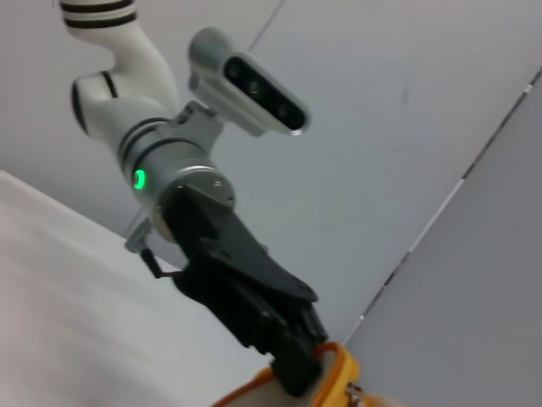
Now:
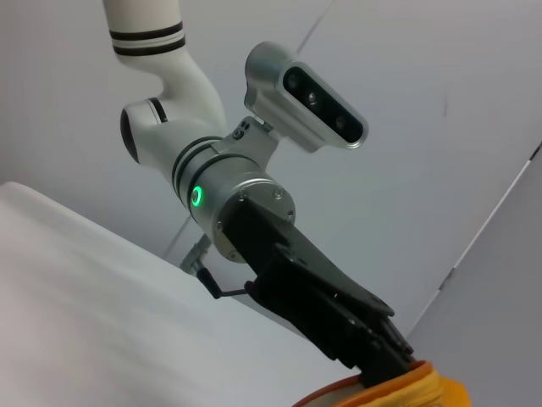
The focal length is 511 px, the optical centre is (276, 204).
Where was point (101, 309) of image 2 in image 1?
[51, 282]
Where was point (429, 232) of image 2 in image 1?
[385, 215]
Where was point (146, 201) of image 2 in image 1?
[103, 176]
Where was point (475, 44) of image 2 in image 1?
[435, 32]
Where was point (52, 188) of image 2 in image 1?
[5, 159]
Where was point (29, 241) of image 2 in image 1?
out of view
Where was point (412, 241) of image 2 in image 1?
[368, 223]
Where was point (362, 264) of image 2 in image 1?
[319, 244]
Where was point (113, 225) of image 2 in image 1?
[69, 199]
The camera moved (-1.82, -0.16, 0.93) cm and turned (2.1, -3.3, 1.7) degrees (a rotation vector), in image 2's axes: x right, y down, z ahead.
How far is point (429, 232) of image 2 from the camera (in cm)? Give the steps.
In image 1: (385, 215)
Lens distortion: small
Corrected for the turn = (385, 215) rotated by (-2.1, 3.3, -1.7) degrees = (417, 230)
Disparity in x = 417 - 429 = -12 px
Pixels from centre = 417 - 276 = 141 px
Depth = (focal length · move right - pixels from centre · move ahead) / disparity = (511 · (-1.82) - 141 · 0.93) / (-12) = (-930.02 - 131.13) / (-12) = -1061.15 / (-12) = 88.4 cm
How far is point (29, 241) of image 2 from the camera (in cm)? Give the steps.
In image 1: out of view, so can't triangulate
Depth ≈ 59.6 cm
